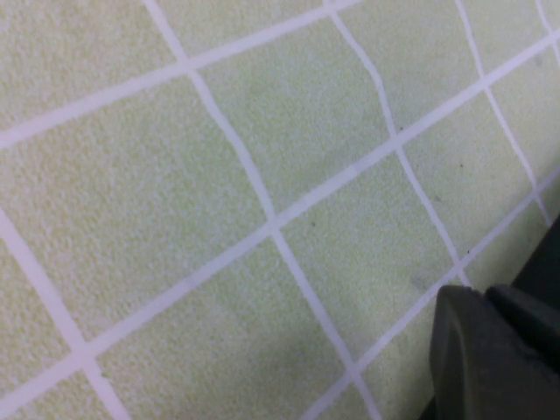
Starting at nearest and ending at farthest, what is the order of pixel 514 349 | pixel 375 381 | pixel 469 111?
pixel 514 349 → pixel 375 381 → pixel 469 111

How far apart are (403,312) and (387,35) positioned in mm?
77

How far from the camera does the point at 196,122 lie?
0.12 meters

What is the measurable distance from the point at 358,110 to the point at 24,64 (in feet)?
0.26

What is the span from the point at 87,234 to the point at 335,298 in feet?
0.19

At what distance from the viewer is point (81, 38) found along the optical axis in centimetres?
11.2

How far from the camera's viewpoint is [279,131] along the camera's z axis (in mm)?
128

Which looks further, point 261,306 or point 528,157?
point 528,157

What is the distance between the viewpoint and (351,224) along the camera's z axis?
0.437 ft

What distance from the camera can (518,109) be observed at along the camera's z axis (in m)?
0.18

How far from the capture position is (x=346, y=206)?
13.3 cm

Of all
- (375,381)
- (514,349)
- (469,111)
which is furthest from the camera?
(469,111)

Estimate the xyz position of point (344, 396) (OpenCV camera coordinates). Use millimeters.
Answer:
(16, 43, 126)

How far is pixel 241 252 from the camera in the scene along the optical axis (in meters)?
0.12

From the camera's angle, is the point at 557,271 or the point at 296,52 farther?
the point at 557,271

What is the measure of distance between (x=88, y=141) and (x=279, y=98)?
0.152 feet

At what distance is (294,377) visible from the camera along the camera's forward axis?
0.395 feet

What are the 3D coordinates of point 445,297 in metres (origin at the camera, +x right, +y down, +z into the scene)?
(0.034, 0.016, 0.108)

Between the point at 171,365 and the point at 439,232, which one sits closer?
the point at 171,365

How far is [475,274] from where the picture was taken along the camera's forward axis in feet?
0.50

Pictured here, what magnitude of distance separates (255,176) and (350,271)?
3.4 cm

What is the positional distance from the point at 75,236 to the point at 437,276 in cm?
9.4

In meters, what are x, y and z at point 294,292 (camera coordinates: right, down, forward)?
(0.004, 0.018, 0.125)
